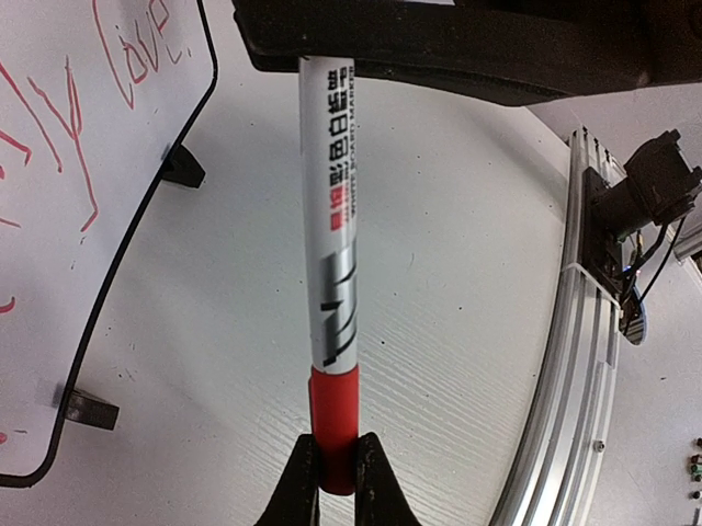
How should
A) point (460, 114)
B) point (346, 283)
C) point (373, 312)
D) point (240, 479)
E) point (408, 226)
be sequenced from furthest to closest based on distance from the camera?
point (460, 114) > point (408, 226) > point (373, 312) > point (240, 479) > point (346, 283)

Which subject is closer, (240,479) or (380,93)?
(240,479)

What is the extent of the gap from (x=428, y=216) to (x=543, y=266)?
138 mm

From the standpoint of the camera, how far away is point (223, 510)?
0.159m

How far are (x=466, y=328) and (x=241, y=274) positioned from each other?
16.5cm

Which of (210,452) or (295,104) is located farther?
(295,104)

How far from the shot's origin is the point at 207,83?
0.247m

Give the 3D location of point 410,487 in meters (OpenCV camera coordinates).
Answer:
(0.043, 0.142, 0.198)

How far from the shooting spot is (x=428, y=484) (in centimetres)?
20.2

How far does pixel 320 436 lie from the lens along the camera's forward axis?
3.29 inches

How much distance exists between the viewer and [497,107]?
441 millimetres

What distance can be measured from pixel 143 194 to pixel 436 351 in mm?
213

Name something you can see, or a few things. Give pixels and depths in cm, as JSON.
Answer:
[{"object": "marker", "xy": [332, 219], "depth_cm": 6.6}]

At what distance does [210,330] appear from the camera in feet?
0.657

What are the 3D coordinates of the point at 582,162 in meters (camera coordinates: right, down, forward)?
(0.352, -0.136, 0.455)

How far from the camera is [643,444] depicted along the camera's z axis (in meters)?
0.270

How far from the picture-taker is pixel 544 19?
51mm

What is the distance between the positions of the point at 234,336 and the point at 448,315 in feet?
0.496
